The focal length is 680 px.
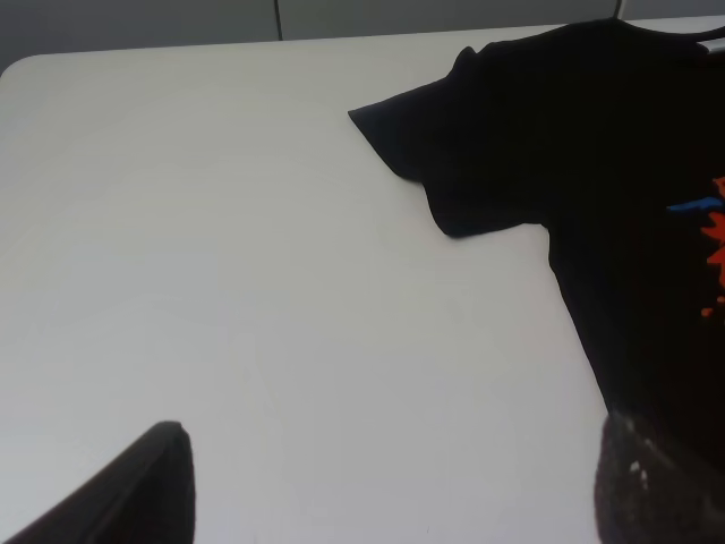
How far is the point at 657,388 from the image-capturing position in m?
0.415

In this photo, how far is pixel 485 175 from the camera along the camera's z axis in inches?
20.73

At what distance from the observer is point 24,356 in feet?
1.387

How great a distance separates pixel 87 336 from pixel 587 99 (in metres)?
0.429

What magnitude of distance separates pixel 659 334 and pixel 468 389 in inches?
5.07

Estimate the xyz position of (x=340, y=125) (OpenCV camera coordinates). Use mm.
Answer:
(-24, -125, 572)

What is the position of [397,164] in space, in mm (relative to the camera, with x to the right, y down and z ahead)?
(22, -87, 538)

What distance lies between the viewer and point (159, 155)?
0.540 meters

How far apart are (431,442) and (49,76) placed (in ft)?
1.506

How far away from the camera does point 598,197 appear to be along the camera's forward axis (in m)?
0.509

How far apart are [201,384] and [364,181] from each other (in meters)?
0.205

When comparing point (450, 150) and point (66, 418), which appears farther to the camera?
point (450, 150)

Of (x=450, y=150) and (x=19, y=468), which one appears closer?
(x=19, y=468)

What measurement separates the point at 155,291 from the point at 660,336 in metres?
0.327

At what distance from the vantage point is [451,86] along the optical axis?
0.589 metres

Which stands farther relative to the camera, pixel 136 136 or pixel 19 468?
pixel 136 136

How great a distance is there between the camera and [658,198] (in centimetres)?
50.9

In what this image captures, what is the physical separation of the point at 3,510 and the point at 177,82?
0.376 metres

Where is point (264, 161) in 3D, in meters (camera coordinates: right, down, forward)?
(-0.082, -0.090, 0.541)

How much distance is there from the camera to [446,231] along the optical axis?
498mm

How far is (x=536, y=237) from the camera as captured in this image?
499mm
